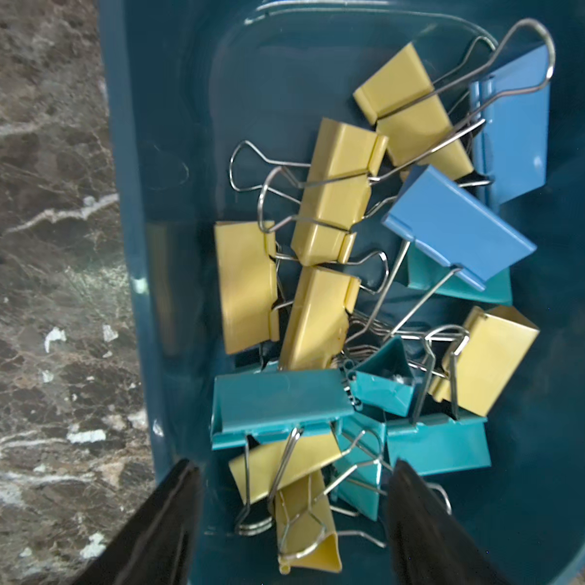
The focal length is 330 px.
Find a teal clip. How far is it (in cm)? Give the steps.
Position in the image: (441, 445)
Opposite edges: (388, 449), (485, 438)
Apparent span = sqrt((485 - 388)^2 + (449 - 438)^2) = 98 px
Real span ≈ 5.0 cm
Distance from the camera = focal length * real span / apparent span = 330 * 5.0 / 98 = 16.8 cm
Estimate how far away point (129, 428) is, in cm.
16.6
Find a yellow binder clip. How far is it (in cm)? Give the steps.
Position in the image: (503, 334)
Opposite edges: (457, 399), (513, 308)
Apparent span = sqrt((513 - 457)^2 + (399 - 308)^2) = 107 px
Real span ≈ 4.7 cm
Distance from the camera = focal length * real span / apparent span = 330 * 4.7 / 107 = 14.5 cm
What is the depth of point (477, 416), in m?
0.16
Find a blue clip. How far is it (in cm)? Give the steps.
Position in the image: (435, 216)
Opposite edges: (401, 190), (508, 266)
Apparent span = sqrt((508 - 401)^2 + (266 - 190)^2) = 131 px
Real span ≈ 5.1 cm
Distance from the camera = focal length * real span / apparent span = 330 * 5.1 / 131 = 12.8 cm
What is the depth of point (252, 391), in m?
0.13
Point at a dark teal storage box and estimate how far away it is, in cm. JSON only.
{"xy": [220, 71], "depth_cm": 12.8}
